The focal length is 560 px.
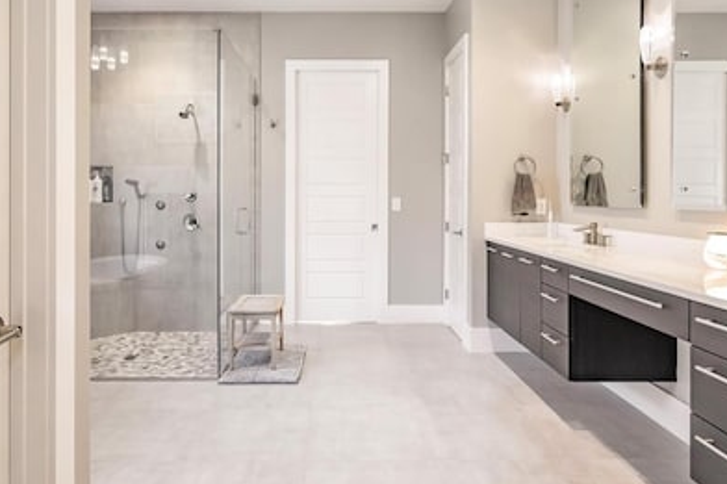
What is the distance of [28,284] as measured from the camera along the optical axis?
3.88 feet

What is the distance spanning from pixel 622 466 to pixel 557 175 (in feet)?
7.11

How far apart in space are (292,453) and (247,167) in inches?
110

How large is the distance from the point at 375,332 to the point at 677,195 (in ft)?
8.75

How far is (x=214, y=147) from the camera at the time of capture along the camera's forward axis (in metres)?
3.96

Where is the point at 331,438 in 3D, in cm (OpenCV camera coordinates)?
(-16, 92, 272)

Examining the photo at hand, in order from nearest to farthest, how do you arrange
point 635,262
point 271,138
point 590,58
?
point 635,262 < point 590,58 < point 271,138

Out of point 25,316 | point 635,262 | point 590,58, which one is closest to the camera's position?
point 25,316

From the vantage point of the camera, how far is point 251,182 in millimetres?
4868

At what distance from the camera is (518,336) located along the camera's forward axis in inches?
138

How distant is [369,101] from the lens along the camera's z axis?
16.5 feet

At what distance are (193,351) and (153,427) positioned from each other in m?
1.27

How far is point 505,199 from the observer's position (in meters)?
4.12

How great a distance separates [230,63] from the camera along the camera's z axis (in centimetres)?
433

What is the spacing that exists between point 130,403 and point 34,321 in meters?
2.15

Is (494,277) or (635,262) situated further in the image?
(494,277)

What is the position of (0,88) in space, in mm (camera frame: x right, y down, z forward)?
(-759, -322, 1120)

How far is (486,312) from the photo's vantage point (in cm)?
415

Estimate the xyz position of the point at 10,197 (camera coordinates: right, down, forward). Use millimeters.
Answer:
(-756, -96, 1161)

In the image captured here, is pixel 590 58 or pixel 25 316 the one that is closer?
pixel 25 316

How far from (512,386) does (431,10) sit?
3.27m

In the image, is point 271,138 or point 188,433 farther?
point 271,138

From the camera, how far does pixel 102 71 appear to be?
12.8 feet
